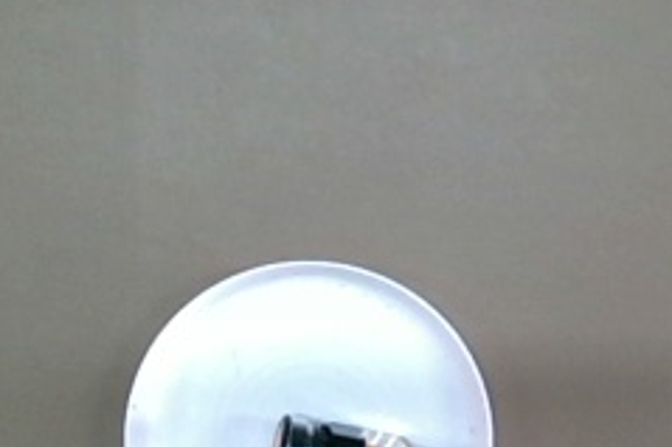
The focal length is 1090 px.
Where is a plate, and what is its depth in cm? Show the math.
Location: (313, 341)
Edge pixels: (125, 439), (493, 439)
Apparent span = 493 - 125 = 368 px
Actual span ≈ 18.6 cm
Distance = focal length * actual span / apparent span = 1090 * 18.6 / 368 = 55.1 cm
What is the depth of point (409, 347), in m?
0.559
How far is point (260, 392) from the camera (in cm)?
56.1
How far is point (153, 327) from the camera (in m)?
0.557
